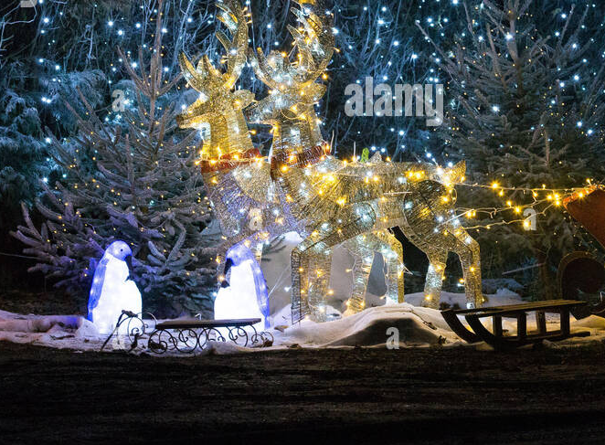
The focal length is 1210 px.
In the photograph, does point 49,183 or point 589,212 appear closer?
point 589,212

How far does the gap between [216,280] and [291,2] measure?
246 inches

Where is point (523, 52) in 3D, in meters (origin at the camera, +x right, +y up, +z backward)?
(2.11, 1.62, -11.42)

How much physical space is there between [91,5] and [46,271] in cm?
370

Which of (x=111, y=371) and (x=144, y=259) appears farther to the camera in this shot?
(x=144, y=259)

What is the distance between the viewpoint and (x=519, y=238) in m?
10.7

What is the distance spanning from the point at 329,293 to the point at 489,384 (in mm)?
3251

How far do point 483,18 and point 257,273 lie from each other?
16.7ft

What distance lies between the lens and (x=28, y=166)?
43.4ft

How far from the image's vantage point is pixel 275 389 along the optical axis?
21.1ft

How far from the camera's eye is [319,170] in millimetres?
8971

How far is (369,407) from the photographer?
5.76 metres

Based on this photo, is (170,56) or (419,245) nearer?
(419,245)

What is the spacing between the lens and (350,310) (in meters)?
9.38

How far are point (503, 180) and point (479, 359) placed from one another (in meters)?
3.58

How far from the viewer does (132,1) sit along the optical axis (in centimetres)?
1426

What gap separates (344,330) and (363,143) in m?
8.38

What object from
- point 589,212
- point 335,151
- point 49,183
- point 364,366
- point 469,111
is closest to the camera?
point 364,366

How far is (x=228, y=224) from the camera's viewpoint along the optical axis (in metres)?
9.16

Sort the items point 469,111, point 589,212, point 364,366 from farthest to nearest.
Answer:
point 469,111 > point 589,212 > point 364,366

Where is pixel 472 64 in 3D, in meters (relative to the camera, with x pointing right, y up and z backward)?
(1.69, 1.57, -11.93)

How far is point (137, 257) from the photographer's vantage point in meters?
10.1

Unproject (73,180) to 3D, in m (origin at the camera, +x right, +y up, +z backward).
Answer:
(-2.03, 0.38, -10.95)
